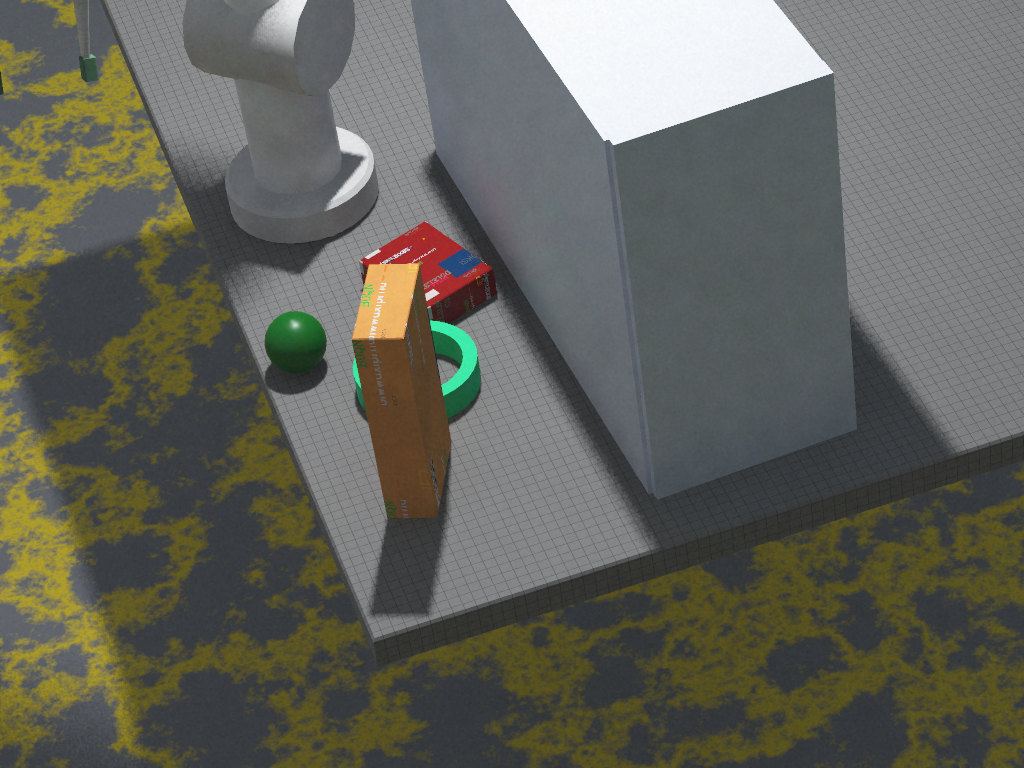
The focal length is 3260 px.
- deeper object, pixel column 707, row 469 vs pixel column 367, row 3: Pixel column 367, row 3
- the box at column 441, row 270 distance to camera: 2.6 metres
- range to the ball at column 295, row 342: 2.6 metres
- 3D dist pixel column 707, row 469 to pixel column 458, row 247: 0.3 metres
